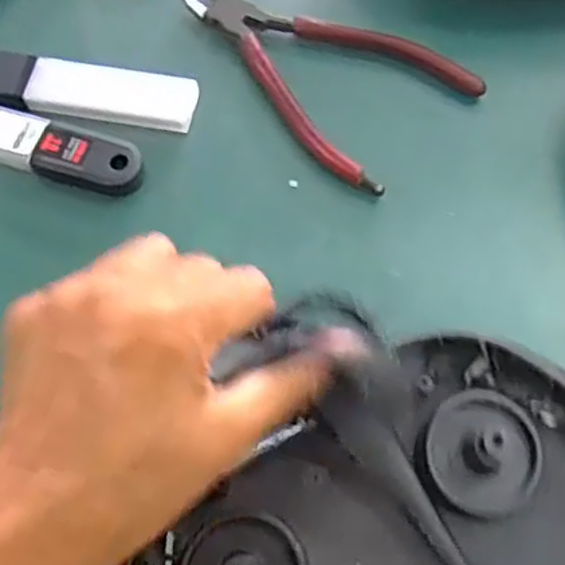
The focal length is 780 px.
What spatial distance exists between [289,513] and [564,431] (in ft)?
0.33

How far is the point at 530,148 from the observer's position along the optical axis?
371 mm

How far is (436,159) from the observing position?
0.37 metres

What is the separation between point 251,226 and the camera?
0.36 metres

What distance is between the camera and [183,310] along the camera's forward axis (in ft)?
0.77

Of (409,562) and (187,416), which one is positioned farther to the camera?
(409,562)

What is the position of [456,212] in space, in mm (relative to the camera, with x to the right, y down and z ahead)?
(83, -33, 364)

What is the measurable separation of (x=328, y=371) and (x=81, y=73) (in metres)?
0.21

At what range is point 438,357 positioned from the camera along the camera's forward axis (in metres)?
0.29

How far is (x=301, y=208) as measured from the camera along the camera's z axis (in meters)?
0.36

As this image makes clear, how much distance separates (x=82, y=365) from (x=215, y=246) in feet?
0.45

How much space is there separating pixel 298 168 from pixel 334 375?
0.442ft

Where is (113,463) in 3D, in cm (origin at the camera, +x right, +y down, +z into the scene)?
(-4.7, 5.0, 22.4)

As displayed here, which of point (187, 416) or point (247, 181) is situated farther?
point (247, 181)

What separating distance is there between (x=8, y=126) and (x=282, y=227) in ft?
0.45

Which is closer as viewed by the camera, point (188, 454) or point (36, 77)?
point (188, 454)

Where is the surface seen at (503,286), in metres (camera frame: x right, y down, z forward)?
(0.101, 0.002, 0.349)

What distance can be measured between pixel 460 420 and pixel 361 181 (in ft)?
0.43

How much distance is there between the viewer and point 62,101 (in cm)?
37.9

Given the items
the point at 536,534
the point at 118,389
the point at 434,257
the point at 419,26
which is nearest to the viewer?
the point at 118,389

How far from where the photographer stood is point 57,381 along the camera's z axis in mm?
233

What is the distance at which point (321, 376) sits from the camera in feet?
0.86

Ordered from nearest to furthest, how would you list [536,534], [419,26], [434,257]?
[536,534], [434,257], [419,26]
